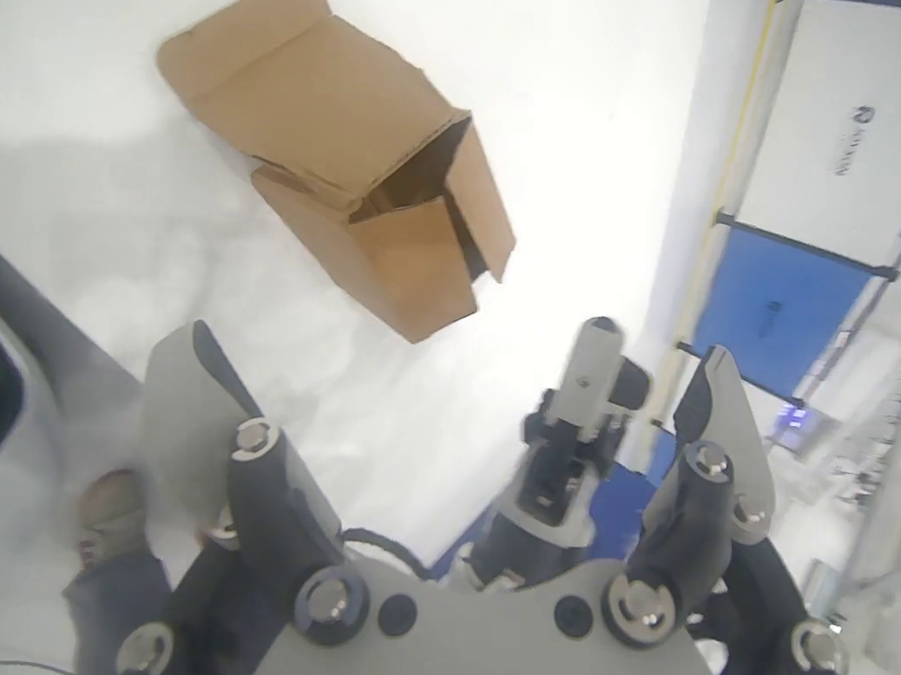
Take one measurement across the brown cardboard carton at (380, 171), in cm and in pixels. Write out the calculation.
Actual span ≈ 14.9 cm
Opposite edges: (236, 3), (473, 280)
Span in the image = √((473 - 236)² + (280 - 3)²) = 365 px
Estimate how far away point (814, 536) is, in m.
5.093
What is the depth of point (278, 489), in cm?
7.5
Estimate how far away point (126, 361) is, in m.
0.191
